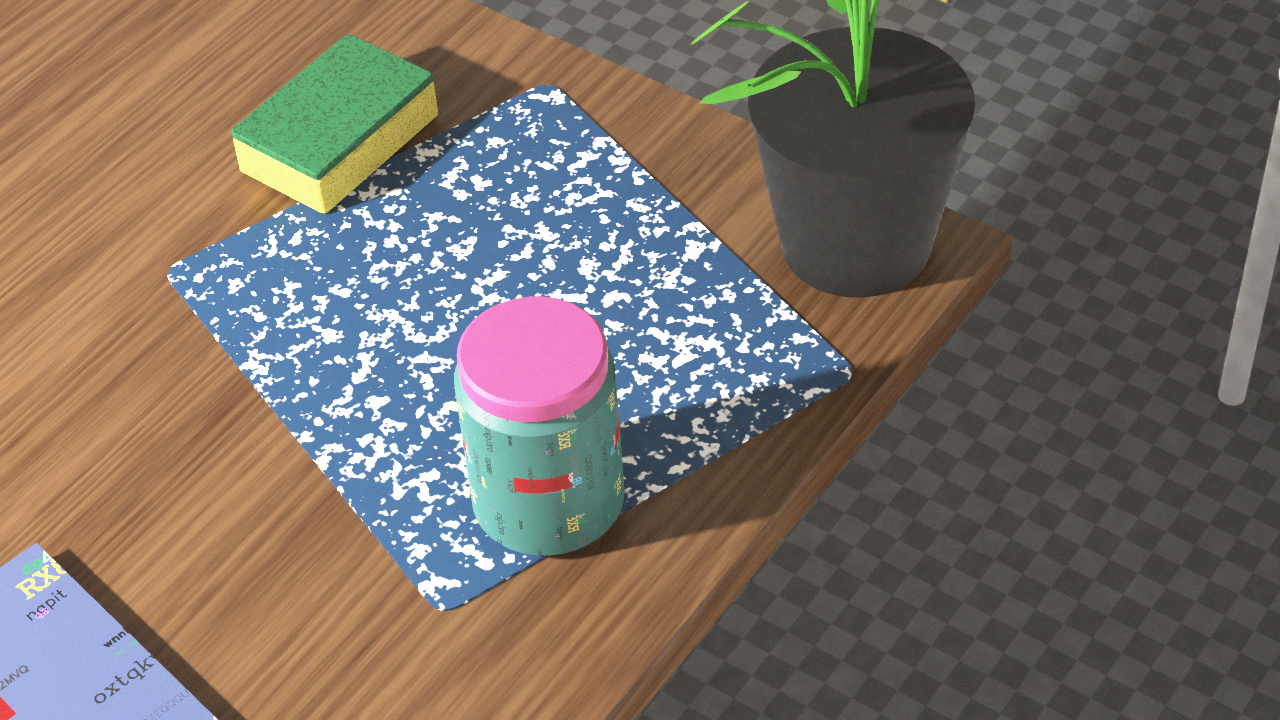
- the sponge at (335,123) distance from viewpoint (metres): 1.43
- the spot at pixel (742,110) to the jar at (540,425) straight line (metres): 1.70
- estimated depth of the jar at (540,425) (metres): 1.17
- the spot at pixel (51,677) depth value (metres): 1.20
- closest to lens, the spot at pixel (742,110) or the spot at pixel (461,374): spot at pixel (461,374)
- distance to the spot at pixel (144,179) minus distance to the spot at pixel (484,341) (metres): 0.27
- the spot at pixel (987,241) depth from viewpoint (metres): 1.39
- lens-to-spot at pixel (760,111) distance (metres): 1.31
